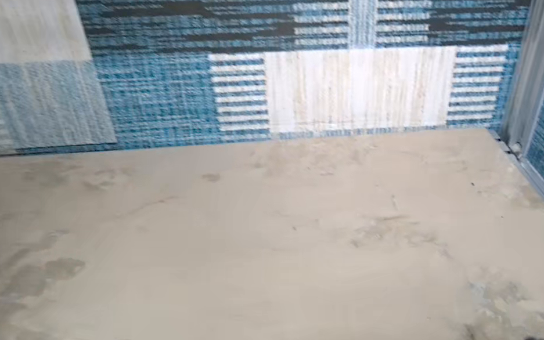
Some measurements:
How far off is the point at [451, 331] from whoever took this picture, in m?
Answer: Approximately 0.298m.
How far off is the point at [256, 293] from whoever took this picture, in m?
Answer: Approximately 0.348m.
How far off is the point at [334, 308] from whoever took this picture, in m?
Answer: Approximately 0.328m.
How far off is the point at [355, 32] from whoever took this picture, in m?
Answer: Approximately 0.479m.
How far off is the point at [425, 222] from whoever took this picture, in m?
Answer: Approximately 0.389m.
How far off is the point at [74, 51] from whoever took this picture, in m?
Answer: Approximately 0.513m.
